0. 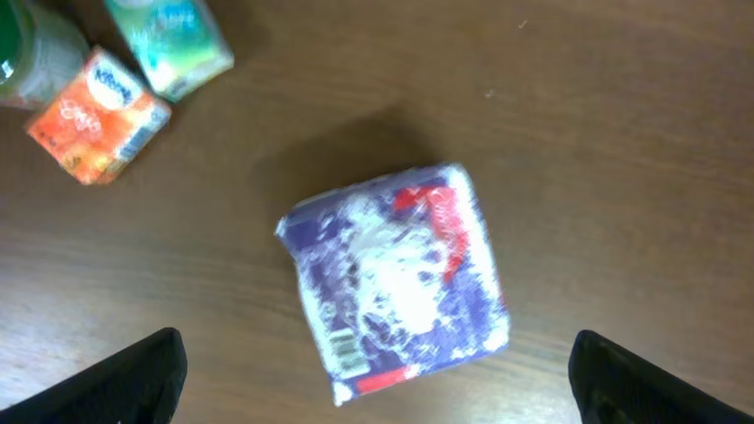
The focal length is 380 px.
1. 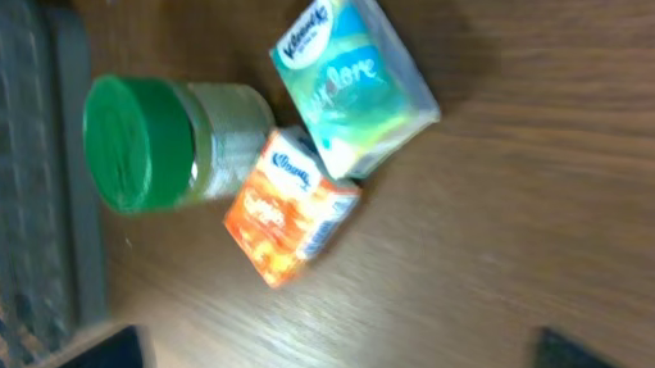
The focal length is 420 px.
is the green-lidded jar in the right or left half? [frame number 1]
left

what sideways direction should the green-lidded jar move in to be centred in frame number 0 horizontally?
right

